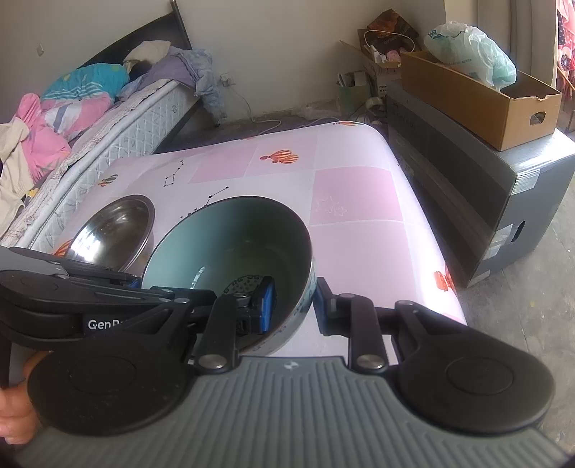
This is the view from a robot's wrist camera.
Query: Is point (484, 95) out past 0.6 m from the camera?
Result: No.
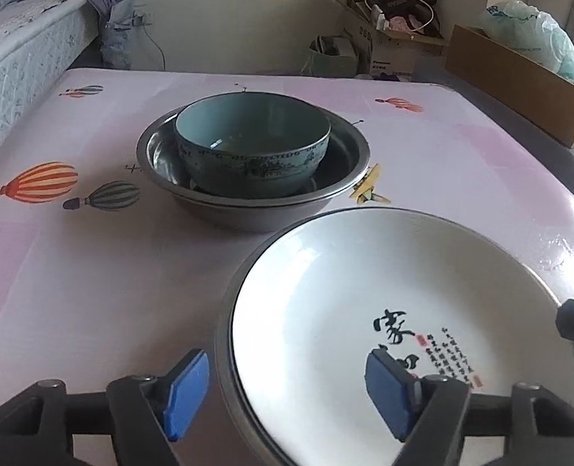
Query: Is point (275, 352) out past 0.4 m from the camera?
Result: No.
